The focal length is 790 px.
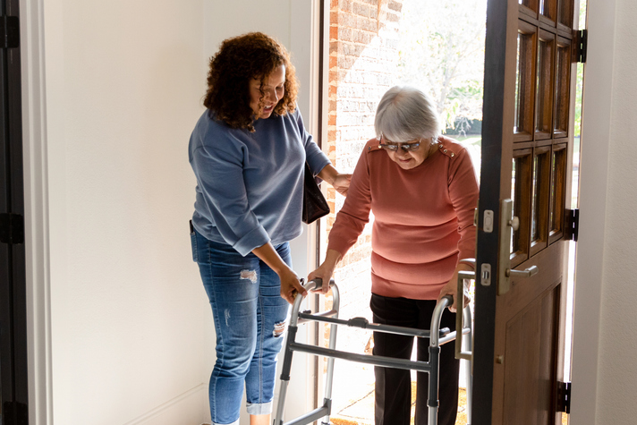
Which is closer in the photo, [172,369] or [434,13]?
[172,369]

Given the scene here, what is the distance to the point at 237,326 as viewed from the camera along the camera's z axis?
2726mm

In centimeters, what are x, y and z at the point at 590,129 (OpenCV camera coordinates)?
(96, -29, 274)

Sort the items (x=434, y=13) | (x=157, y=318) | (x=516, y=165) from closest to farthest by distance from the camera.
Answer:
(x=516, y=165), (x=157, y=318), (x=434, y=13)

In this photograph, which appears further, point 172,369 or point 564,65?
point 172,369

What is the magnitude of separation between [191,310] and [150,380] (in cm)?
38

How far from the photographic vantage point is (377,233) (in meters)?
2.66

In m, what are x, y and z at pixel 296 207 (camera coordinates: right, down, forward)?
(-0.08, -0.02, 2.85)

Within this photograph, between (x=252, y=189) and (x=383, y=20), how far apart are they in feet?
8.18

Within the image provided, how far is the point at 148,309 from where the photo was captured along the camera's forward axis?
312 cm

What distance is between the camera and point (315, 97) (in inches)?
126

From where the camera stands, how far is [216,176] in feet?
8.35

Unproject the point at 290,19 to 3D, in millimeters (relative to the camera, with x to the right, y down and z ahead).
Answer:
(-111, -773, 3163)

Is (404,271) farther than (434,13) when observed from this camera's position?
No

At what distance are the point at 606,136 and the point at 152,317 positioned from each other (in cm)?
184

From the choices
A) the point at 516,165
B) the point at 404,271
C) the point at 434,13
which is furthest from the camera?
the point at 434,13

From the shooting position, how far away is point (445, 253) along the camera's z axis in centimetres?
253

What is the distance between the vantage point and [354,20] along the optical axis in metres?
4.43

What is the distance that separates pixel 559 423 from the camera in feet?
9.64

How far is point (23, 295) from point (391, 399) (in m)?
1.26

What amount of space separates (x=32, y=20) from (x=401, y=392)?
5.58 ft

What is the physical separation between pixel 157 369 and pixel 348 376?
4.77 ft

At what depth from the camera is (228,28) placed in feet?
10.8
